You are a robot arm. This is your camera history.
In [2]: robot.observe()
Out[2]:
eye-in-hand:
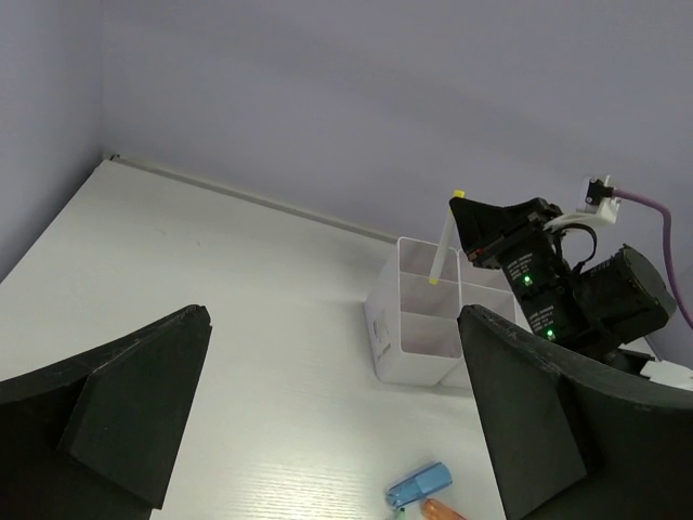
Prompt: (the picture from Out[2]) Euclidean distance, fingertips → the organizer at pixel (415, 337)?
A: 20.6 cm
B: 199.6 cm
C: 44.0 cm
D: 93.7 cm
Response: C

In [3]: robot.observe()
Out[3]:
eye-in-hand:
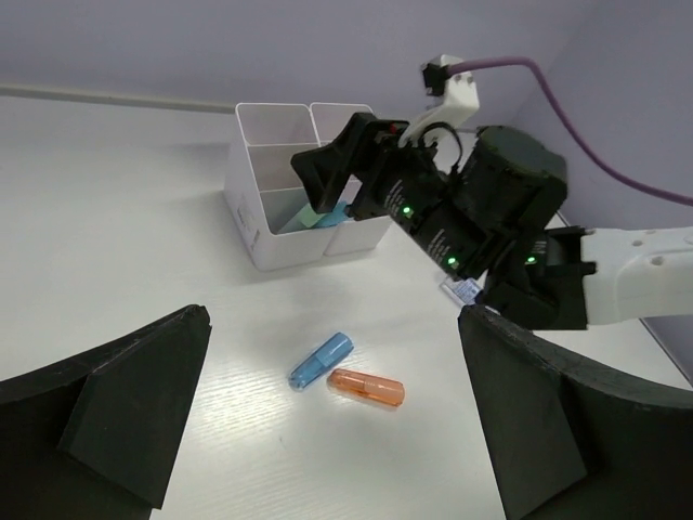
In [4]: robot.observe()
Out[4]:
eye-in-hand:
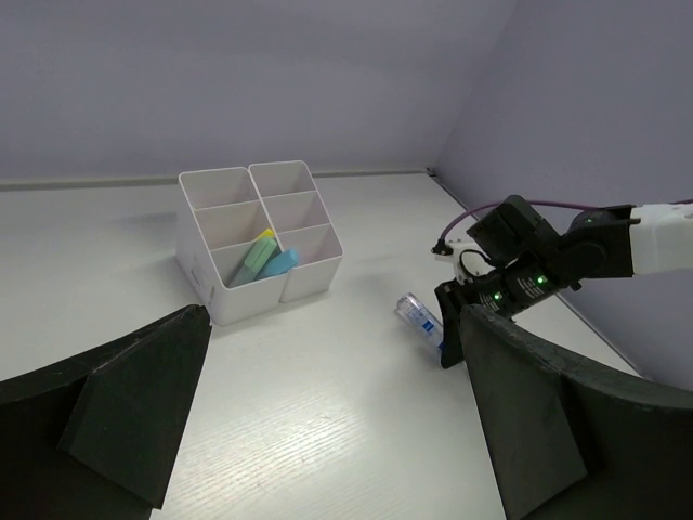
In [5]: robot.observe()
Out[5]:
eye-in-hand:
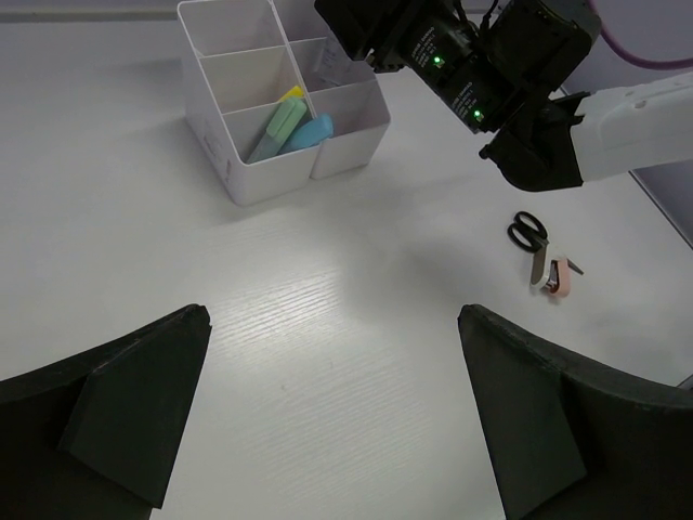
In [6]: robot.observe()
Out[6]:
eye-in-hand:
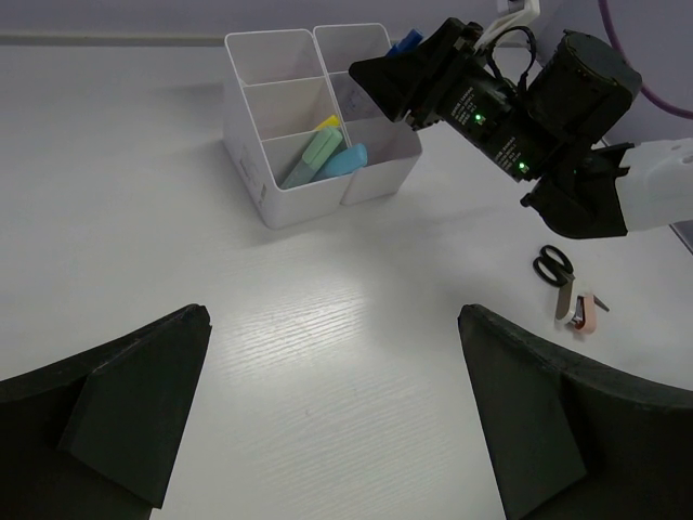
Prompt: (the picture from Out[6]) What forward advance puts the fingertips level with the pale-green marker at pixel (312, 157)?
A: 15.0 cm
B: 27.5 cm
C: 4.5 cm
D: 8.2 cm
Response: B

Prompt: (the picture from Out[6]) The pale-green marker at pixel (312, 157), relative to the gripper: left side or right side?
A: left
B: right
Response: A

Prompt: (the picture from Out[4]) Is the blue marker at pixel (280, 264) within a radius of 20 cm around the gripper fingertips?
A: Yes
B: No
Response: B

